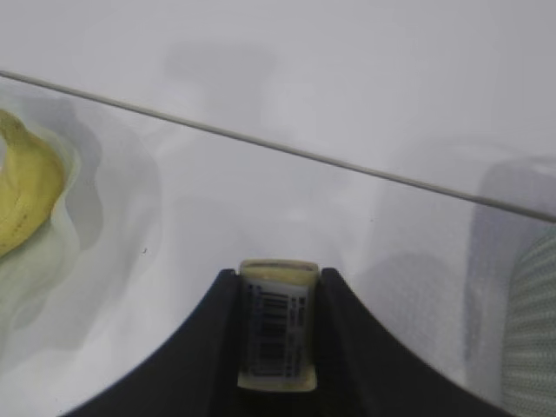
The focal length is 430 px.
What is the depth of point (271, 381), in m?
0.112
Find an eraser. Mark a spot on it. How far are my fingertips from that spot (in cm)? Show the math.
Where the fingertips would meet: pixel (275, 281), depth ≈ 12.1 cm
Eraser: pixel (278, 326), depth ≈ 11.0 cm
Forward = object depth − fingertip depth = 11.0 − 12.1 = -1.1 cm
Right of the fingertips ≈ 0.1 cm
Down from the fingertips ≈ 0.9 cm
Straight-line distance = √(forward² + right² + down²) = √((-1.1)² + 0.1² + 0.9²) = 1.4 cm
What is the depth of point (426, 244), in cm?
32.4
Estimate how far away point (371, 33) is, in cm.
39.6
